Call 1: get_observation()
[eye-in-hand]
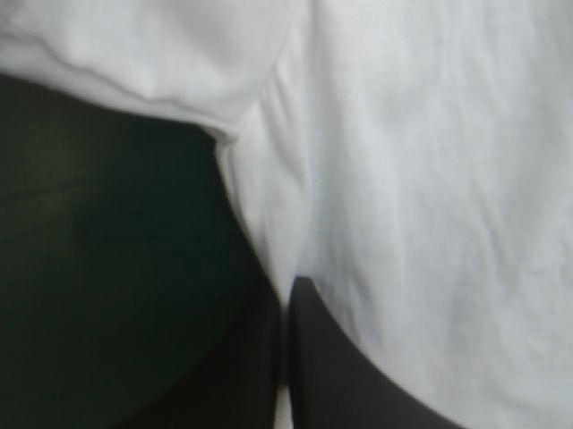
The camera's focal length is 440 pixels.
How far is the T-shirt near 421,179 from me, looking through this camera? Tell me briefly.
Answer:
Somewhere near 0.108 m.
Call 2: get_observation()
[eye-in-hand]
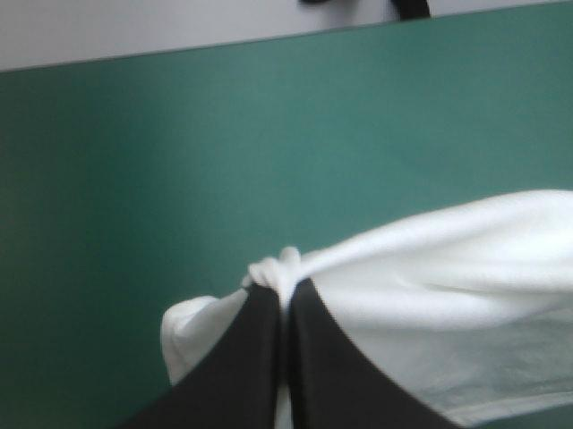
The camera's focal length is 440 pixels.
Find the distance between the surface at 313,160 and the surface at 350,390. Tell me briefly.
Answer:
roughly 0.446 m
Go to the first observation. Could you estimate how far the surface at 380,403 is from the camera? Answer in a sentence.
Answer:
The camera is 0.064 m from the surface at 380,403.
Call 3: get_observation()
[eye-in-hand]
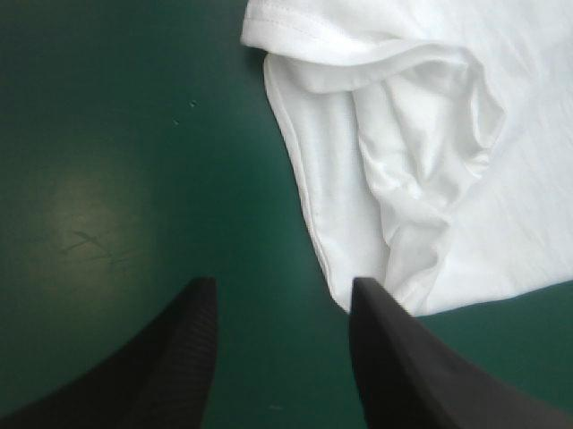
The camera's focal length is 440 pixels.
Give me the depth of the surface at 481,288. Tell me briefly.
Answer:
Estimated at 0.261 m.
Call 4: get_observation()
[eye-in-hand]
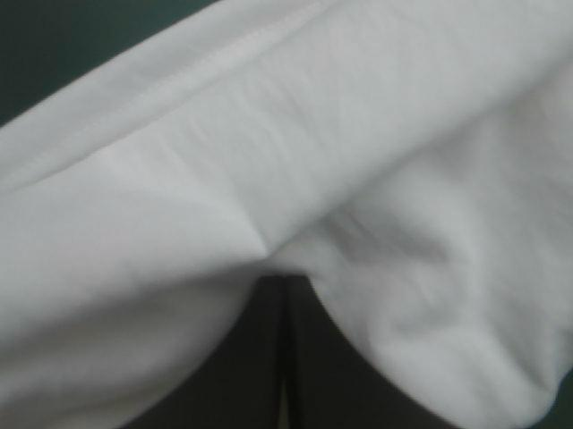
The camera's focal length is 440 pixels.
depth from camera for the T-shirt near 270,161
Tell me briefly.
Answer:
Maybe 0.104 m.
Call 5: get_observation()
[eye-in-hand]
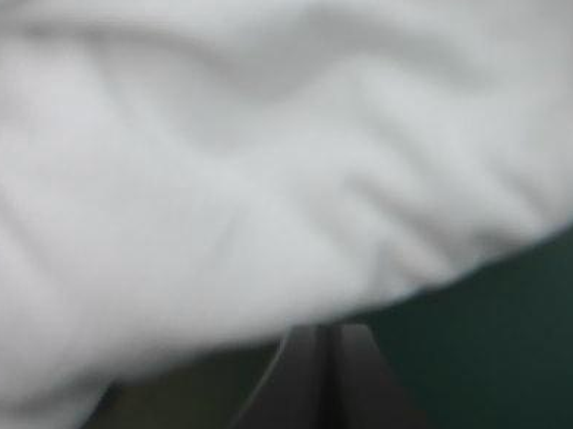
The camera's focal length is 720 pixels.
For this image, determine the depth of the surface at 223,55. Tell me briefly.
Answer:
Depth: 0.190 m.
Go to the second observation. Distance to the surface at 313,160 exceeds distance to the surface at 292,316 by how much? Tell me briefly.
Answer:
0.412 m, approximately.
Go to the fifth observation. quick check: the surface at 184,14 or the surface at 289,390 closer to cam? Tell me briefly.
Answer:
the surface at 289,390
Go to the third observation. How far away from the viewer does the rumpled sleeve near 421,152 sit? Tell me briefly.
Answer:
Close to 0.244 m.
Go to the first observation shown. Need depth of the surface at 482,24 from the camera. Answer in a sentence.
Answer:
The camera is 0.099 m from the surface at 482,24.
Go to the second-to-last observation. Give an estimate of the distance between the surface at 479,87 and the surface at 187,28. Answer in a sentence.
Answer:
I get 0.072 m.
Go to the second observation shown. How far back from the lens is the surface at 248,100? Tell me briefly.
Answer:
Estimated at 0.532 m.
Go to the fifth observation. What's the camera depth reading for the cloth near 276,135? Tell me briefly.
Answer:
0.196 m or so.
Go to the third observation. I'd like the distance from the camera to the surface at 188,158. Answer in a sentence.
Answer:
The surface at 188,158 sits about 0.251 m away.
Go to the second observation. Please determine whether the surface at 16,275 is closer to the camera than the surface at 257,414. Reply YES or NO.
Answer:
NO
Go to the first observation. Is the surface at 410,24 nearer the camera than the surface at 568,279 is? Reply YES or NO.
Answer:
YES
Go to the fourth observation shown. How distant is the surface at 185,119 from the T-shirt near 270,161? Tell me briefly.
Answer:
Approximately 0.023 m.
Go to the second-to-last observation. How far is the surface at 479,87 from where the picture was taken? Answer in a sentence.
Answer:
The depth is 0.104 m.
